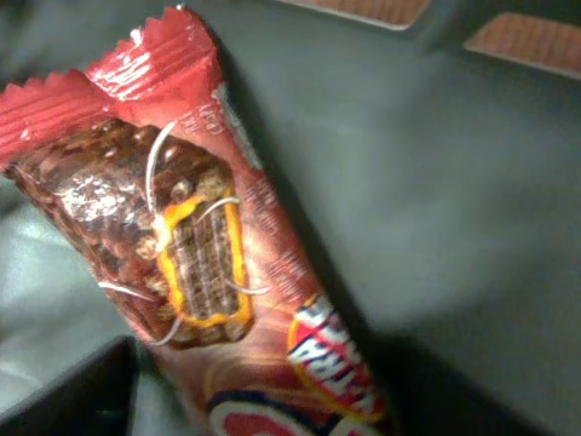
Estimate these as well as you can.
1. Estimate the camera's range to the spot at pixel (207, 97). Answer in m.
The camera is 0.076 metres from the spot at pixel (207, 97).
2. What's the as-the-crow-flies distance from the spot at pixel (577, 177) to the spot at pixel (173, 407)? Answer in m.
About 0.114 metres.
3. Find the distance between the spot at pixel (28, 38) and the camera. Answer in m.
It's roughly 0.081 metres from the lens.
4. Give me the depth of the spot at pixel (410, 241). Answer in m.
It's roughly 0.095 metres from the lens.
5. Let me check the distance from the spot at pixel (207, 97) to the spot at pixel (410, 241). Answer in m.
Best guess: 0.057 metres.
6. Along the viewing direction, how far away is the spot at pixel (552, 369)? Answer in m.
About 0.102 metres.
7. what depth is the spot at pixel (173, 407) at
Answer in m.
About 0.103 metres from the camera.
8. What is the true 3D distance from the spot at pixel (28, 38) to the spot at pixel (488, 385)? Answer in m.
About 0.136 metres.
